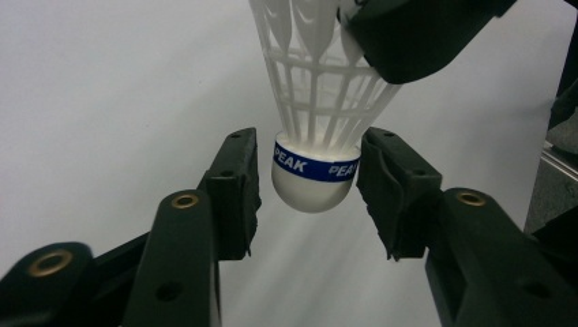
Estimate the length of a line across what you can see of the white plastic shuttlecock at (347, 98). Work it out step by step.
True span ≈ 2.9 cm
Endpoints: (278, 107), (396, 92)
Span in pixels = √((396 - 278)² + (107 - 92)²) = 119 px
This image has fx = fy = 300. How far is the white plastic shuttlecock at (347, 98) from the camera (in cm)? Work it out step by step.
Distance = focal length × true span / span in pixels = 300 × 2.9 / 119 = 7.3 cm
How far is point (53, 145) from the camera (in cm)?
16.7
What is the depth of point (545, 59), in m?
0.288
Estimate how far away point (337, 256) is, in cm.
16.4
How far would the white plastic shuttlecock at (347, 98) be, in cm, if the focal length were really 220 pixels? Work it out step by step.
Distance = focal length × true span / span in pixels = 220 × 2.9 / 119 = 5.4 cm
